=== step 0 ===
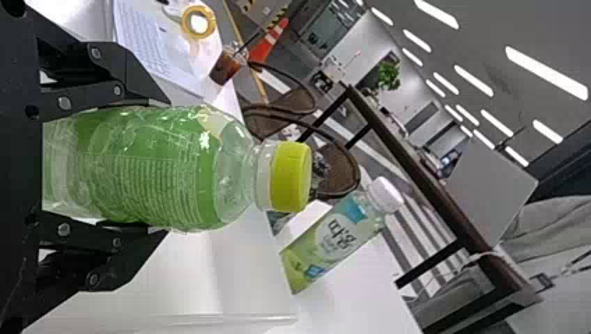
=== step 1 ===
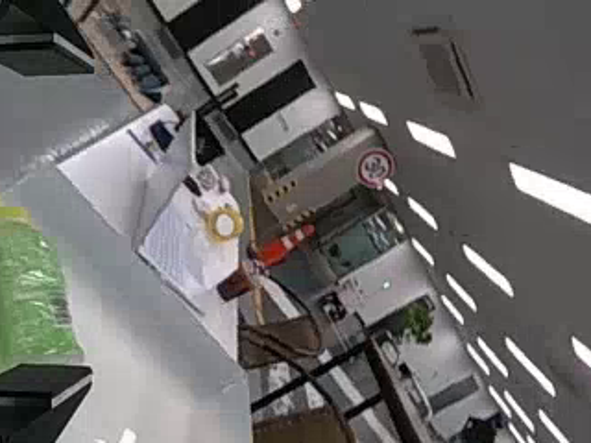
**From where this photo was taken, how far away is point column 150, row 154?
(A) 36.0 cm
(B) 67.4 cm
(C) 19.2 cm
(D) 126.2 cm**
(D)

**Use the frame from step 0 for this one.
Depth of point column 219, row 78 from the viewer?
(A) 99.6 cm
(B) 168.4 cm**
(A)

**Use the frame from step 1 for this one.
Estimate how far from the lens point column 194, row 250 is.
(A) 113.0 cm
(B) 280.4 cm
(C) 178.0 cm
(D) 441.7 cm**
(A)

